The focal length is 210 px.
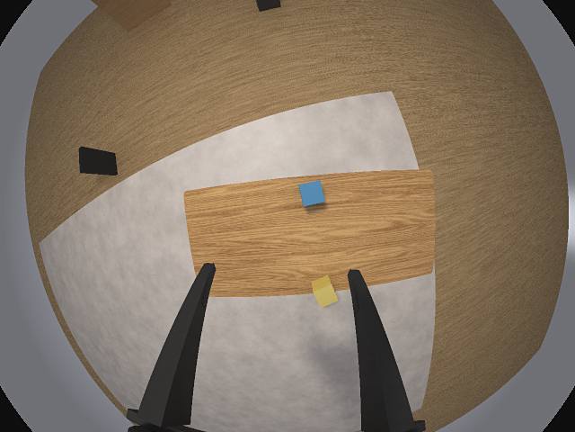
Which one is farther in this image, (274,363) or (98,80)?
(98,80)

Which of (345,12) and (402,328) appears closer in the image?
(402,328)

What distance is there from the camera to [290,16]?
1.137 meters

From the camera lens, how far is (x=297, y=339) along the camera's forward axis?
44.6 cm

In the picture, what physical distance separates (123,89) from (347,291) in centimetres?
229.3

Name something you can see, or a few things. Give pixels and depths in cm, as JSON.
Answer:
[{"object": "block", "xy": [323, 292], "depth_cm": 37.8}, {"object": "cube", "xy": [312, 193], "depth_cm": 37.3}]

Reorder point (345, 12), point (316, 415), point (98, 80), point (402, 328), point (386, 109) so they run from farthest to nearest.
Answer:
1. point (98, 80)
2. point (345, 12)
3. point (316, 415)
4. point (402, 328)
5. point (386, 109)

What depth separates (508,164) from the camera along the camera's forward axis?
3.734 ft

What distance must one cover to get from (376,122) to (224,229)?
404 millimetres

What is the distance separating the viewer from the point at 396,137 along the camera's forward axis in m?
0.392

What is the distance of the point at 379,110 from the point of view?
38.8 cm

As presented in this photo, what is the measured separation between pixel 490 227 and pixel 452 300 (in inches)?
28.99

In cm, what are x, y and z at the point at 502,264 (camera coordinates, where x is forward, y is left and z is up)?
(122.7, -214.2, -47.8)

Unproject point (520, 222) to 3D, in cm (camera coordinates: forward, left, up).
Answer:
(117.5, -244.2, -7.1)

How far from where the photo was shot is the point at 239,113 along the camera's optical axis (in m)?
1.240

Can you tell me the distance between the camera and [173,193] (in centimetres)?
42.7

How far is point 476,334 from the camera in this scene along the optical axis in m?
1.304

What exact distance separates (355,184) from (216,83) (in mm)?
1373
